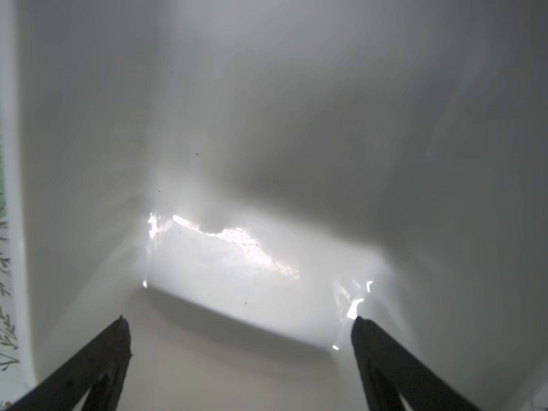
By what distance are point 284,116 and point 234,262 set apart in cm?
8.1

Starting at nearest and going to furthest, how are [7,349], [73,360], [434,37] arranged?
1. [73,360]
2. [434,37]
3. [7,349]

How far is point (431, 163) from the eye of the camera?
120mm

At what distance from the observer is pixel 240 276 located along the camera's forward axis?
13.9 cm

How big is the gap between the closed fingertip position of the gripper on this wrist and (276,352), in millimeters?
63

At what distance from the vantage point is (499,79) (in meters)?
0.110

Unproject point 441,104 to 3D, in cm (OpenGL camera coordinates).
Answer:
(7.3, 4.2, -11.2)

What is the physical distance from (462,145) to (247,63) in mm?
106

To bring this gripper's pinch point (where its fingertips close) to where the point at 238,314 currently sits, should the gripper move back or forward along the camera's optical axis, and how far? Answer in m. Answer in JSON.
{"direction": "forward", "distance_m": 0.052}

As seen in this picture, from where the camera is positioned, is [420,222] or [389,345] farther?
[420,222]

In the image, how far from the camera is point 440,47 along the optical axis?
0.345 ft

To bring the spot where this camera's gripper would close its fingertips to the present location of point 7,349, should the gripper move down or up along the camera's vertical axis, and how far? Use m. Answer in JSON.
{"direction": "down", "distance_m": 0.063}

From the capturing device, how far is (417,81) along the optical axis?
0.109 meters

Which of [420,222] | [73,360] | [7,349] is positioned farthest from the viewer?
[7,349]

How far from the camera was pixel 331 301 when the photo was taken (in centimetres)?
14.3

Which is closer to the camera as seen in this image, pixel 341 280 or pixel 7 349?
pixel 341 280

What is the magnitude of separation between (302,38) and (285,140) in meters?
0.041

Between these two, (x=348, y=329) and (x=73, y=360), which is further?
(x=348, y=329)

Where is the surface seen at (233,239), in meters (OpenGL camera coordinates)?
(-0.025, -0.018, -0.132)

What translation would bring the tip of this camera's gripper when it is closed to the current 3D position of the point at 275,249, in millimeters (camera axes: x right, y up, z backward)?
(12, 25, -38)

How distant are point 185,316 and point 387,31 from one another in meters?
0.178

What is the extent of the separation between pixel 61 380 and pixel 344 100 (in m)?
0.139

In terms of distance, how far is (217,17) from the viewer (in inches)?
3.85

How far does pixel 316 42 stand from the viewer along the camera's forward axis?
0.104 m

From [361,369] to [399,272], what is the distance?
0.059 metres

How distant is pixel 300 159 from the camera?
119 mm

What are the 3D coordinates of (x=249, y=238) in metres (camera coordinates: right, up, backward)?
(-0.015, -0.018, -0.132)
